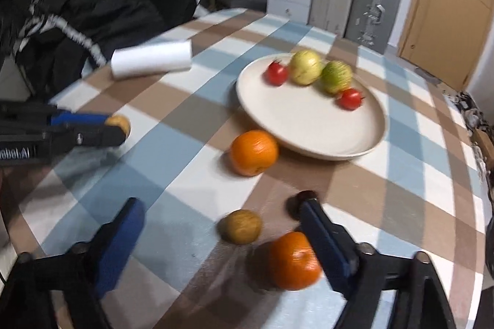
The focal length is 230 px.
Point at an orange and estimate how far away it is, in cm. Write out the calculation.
Position in the image: (255, 149)
Edge pixels: (232, 162), (276, 142)
Span in pixels = √((276 − 232)² + (162 − 142)²) = 48 px
True span ≈ 4.1 cm
Depth = focal length × true span ÷ span in pixels = 230 × 4.1 ÷ 48 = 19.6 cm
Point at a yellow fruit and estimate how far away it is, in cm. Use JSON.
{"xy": [243, 223], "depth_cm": 15.2}
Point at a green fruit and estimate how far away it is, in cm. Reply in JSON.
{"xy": [336, 75], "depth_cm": 26.0}
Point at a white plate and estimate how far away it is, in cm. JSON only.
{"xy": [307, 121], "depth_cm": 25.3}
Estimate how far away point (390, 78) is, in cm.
34.8
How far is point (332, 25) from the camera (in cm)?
137.0
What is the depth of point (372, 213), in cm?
17.5
